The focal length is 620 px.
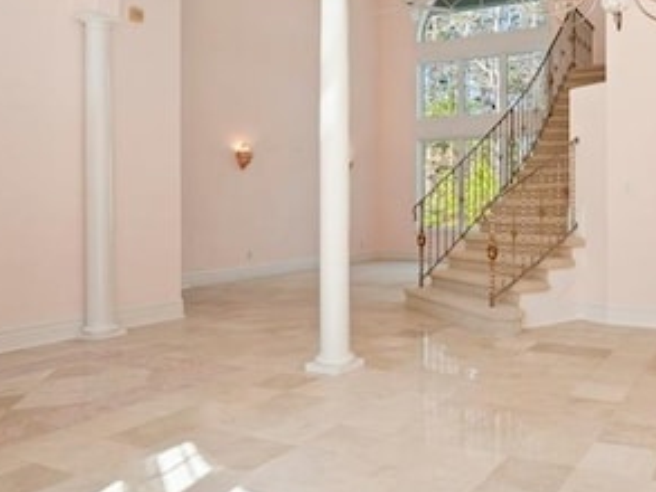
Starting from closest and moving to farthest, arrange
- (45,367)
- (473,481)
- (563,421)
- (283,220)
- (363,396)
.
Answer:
(473,481), (563,421), (363,396), (45,367), (283,220)

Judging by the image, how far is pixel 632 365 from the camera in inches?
181

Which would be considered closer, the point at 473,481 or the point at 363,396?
the point at 473,481

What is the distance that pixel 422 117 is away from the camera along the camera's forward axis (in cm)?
1265

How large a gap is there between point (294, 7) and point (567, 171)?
6234 millimetres

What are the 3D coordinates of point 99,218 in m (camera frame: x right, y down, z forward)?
(-2.08, -0.30, 6.62)

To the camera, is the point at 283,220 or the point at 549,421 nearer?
the point at 549,421

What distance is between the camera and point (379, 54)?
13.0 m

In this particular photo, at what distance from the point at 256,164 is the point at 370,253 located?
3.62 meters

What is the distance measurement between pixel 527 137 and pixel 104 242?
6.54m

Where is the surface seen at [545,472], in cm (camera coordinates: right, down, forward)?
(106, 110, 295)

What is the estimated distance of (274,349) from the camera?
5.82 metres

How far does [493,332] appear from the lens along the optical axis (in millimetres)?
6004

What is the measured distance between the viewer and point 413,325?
654 centimetres

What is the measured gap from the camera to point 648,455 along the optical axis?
119 inches

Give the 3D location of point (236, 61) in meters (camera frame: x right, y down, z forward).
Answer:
(-1.32, -2.89, 10.09)

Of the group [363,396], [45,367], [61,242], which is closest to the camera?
[363,396]

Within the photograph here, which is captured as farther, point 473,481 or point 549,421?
point 549,421

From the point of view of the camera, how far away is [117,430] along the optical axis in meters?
4.07

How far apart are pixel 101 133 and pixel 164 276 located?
1738mm

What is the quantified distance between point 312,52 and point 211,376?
7.72 m

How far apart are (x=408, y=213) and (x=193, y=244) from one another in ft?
15.5

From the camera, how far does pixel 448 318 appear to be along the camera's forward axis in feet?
21.9
